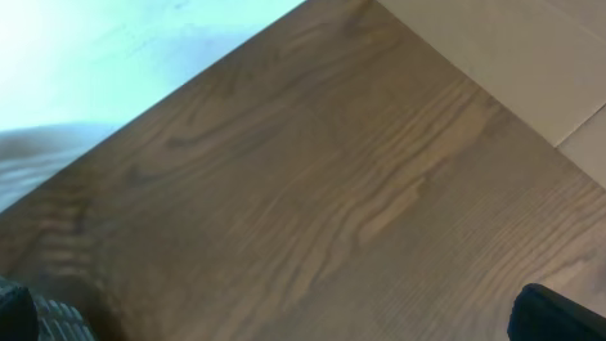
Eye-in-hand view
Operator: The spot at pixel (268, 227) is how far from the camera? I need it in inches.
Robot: It's 21.4 in away.
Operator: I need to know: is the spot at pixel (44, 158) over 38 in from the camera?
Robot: No.
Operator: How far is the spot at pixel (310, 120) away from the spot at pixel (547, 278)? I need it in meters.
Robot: Close to 0.352 m.
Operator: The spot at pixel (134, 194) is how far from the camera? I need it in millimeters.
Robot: 572 mm or so.
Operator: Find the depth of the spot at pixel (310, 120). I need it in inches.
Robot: Depth: 23.5 in.
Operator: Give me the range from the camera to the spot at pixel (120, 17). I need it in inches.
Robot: I'd estimate 18.5 in.
